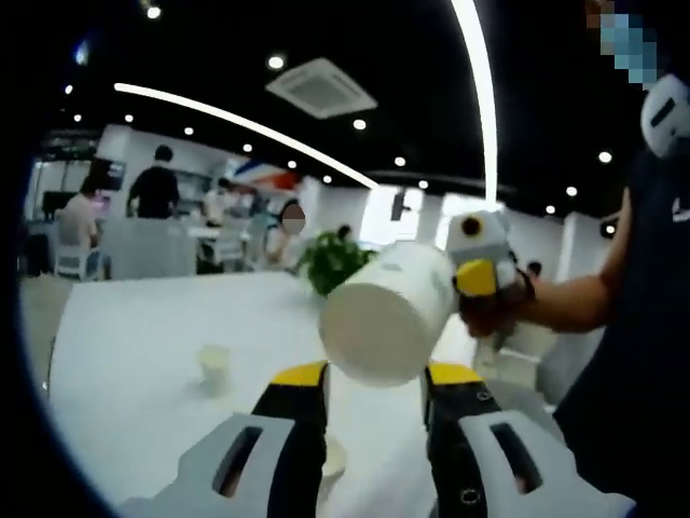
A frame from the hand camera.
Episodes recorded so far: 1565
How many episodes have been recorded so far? A total of 1565 episodes have been recorded so far.
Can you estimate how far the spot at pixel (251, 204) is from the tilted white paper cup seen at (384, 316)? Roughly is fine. It comes to 5.7 m.
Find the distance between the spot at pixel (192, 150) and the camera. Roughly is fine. About 3.3 m from the camera.
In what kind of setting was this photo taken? The photo was taken in an indoor, open-plan space resembling an office, with several people in the background.
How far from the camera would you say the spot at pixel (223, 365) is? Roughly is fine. 0.3 m from the camera.
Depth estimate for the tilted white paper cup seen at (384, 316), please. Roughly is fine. It's about 0.1 m away.
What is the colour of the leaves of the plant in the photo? Green
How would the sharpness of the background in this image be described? Blurry and lacking fine detail
